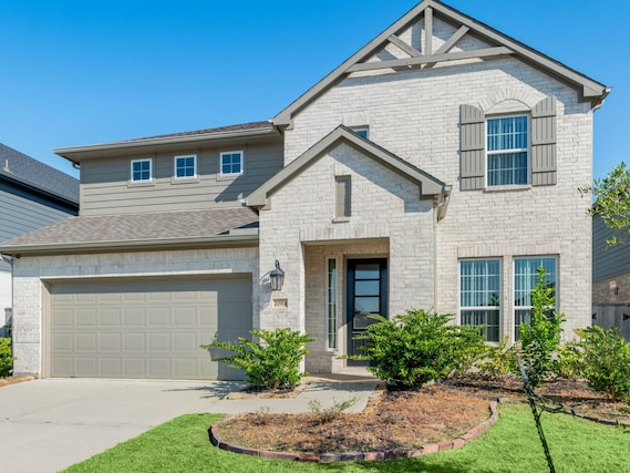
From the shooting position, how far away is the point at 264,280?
34.0 feet

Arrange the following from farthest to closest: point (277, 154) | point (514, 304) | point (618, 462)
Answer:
1. point (277, 154)
2. point (514, 304)
3. point (618, 462)

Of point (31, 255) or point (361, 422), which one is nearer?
point (361, 422)

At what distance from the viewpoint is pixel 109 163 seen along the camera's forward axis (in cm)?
1463

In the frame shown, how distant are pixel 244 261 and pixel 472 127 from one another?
5966mm

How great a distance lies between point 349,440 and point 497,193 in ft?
23.2

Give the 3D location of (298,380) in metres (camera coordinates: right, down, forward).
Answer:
(-0.32, 2.75, 9.44)

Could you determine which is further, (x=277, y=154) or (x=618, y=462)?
(x=277, y=154)

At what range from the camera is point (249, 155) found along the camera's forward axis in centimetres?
1357

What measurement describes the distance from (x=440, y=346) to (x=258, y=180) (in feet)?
23.0

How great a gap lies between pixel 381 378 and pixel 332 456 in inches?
130

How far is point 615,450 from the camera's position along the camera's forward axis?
5.87m

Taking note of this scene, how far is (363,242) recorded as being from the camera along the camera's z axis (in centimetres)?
1044

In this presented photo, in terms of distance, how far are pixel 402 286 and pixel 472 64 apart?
556 cm

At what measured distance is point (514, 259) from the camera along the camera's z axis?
1086cm

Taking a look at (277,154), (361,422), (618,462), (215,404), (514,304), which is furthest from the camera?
(277,154)

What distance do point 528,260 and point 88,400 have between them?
944 cm

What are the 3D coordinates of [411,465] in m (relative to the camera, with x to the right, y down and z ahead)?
(1.04, 2.49, 5.36)

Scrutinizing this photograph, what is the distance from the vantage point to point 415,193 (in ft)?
31.8

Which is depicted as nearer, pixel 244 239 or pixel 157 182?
pixel 244 239

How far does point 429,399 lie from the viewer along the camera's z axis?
7983mm

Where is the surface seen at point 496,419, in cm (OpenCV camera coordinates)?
(260, 262, 709)

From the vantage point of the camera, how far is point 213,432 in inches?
262
